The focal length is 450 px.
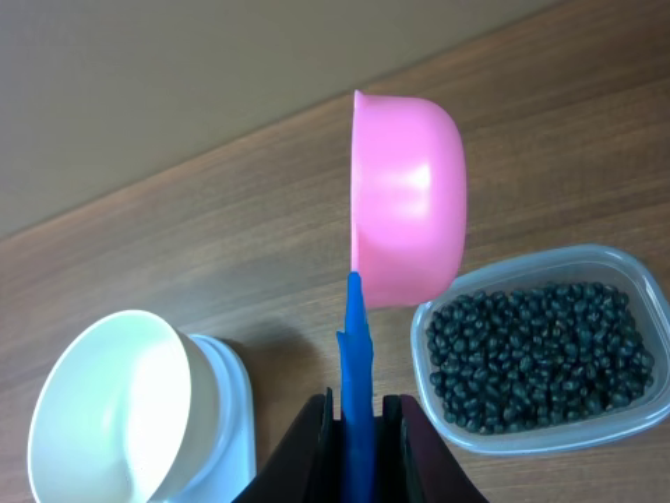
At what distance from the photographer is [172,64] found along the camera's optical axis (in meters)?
0.486

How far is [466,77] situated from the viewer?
0.473 metres

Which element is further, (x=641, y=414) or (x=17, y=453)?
(x=17, y=453)

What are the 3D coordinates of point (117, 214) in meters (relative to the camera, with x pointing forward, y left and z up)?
(0.634, 0.294, 0.050)

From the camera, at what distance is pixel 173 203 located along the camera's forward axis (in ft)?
1.946

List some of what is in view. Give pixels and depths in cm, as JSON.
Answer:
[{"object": "pink scoop", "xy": [408, 196], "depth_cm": 13.7}, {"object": "beans", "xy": [540, 355], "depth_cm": 29.9}]

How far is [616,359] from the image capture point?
0.949ft

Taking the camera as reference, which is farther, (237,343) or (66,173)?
(66,173)

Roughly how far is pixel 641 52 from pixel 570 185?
0.494 feet

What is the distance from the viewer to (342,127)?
519 mm

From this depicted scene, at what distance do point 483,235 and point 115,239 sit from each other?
0.475 meters

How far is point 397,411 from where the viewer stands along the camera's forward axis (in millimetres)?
84

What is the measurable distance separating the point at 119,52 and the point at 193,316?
0.923 ft

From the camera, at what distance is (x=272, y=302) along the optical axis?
0.469 metres

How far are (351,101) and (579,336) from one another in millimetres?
358

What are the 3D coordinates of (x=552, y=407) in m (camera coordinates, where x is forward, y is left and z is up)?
(0.288, -0.143, -0.103)

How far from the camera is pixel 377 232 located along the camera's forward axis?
138 millimetres
